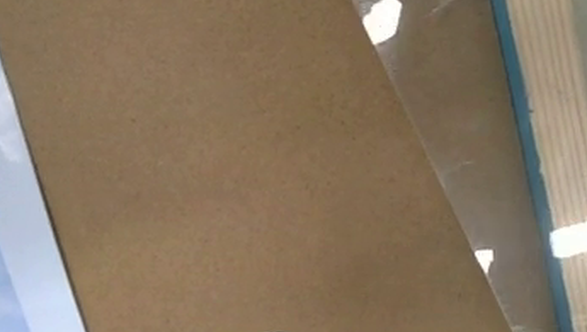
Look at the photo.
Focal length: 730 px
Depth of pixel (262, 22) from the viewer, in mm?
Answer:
approximately 187 millimetres
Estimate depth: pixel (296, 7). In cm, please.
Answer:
approximately 18.6 centimetres
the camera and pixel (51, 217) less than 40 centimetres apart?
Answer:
yes
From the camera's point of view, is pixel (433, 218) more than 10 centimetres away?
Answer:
yes
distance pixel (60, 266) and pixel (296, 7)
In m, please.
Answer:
approximately 0.097 metres
